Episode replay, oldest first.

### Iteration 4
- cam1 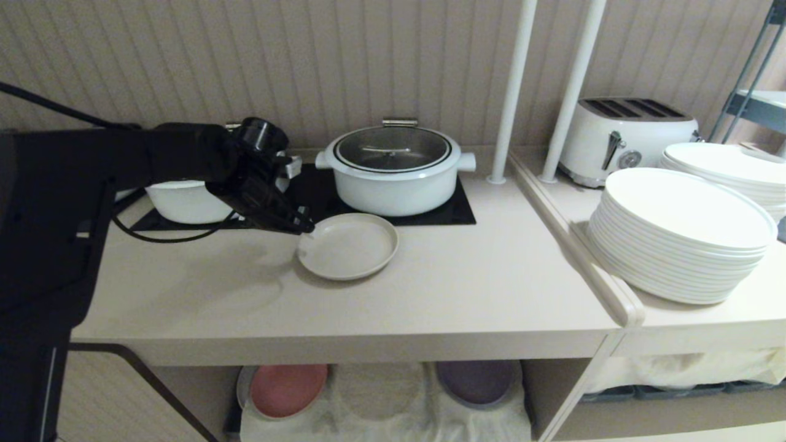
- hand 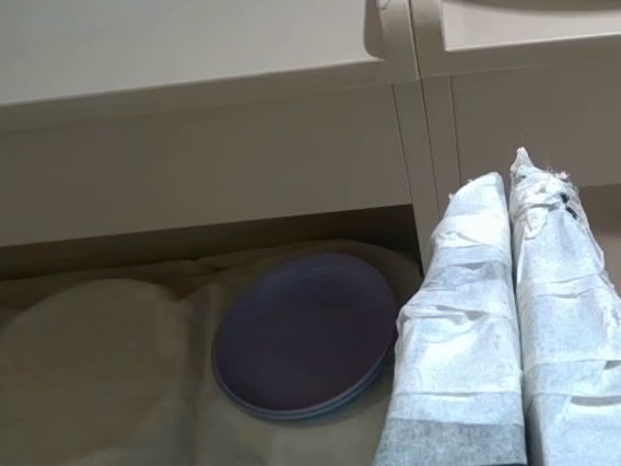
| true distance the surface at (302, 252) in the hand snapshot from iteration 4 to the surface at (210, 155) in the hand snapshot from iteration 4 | 43.3 cm |
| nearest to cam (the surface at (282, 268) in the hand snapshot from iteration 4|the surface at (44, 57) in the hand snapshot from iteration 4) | the surface at (44, 57) in the hand snapshot from iteration 4 |

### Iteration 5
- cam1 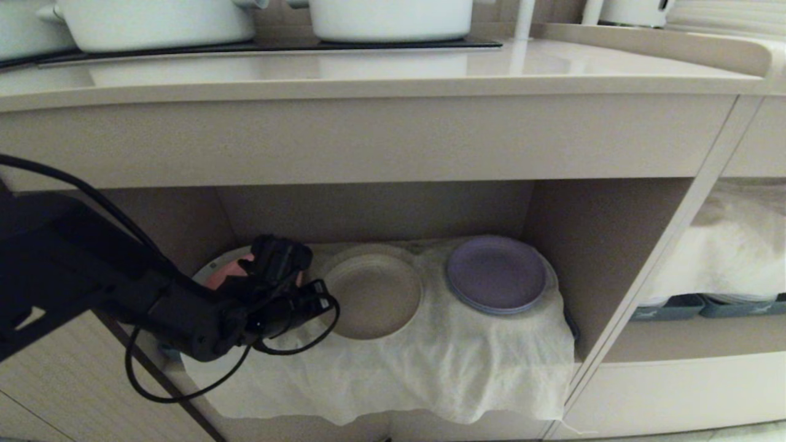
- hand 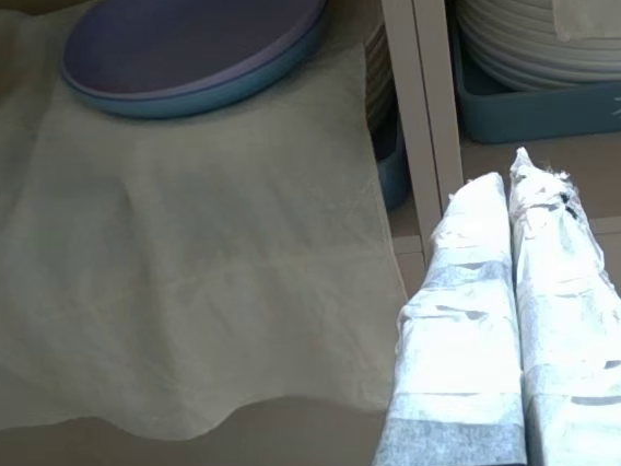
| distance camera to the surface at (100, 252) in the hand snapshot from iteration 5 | 48.9 cm |
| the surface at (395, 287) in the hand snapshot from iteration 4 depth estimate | 74.0 cm |
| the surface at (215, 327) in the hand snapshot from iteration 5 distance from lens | 49.3 cm |
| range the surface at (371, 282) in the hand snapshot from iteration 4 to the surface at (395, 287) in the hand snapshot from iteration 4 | 2.7 cm |
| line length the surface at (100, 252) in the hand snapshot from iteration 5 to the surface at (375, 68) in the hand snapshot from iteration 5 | 21.6 cm |
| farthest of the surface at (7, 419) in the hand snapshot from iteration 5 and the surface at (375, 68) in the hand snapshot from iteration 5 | the surface at (7, 419) in the hand snapshot from iteration 5 |
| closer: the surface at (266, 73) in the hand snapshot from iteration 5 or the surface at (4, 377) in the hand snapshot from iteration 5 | the surface at (266, 73) in the hand snapshot from iteration 5 |
